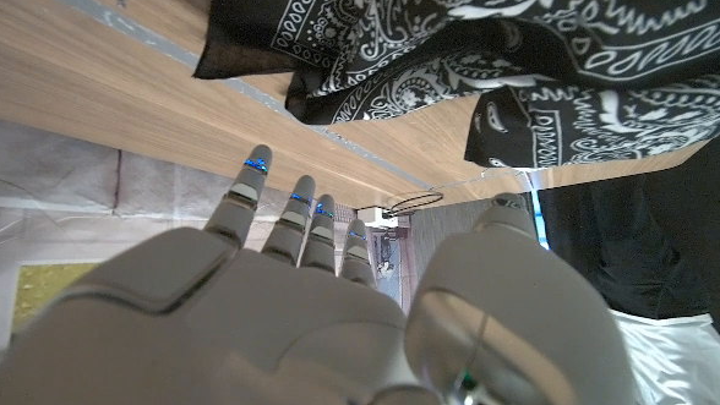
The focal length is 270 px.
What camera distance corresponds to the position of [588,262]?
4.093 feet

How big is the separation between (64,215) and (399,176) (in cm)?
53.3

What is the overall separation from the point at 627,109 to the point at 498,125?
0.07 meters

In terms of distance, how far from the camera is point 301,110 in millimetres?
286

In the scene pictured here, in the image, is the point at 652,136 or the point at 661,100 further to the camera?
the point at 652,136

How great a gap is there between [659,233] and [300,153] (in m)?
1.30

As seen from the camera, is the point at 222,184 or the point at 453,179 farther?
the point at 453,179

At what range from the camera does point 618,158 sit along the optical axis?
179mm

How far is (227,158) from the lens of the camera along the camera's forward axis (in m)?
0.45

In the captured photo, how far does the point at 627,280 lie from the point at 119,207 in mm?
1515

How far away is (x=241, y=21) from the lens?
0.681 ft

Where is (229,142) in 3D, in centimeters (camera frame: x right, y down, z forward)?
(-19.1, -8.1, 39.2)

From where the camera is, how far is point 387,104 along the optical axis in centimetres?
20.3

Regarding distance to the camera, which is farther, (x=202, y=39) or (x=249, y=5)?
(x=202, y=39)

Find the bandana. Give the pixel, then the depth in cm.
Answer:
[470,37], 16.5 cm

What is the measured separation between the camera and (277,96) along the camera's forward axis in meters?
0.30

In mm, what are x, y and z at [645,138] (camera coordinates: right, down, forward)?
(157, -32, 155)

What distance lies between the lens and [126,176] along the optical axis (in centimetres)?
40.4
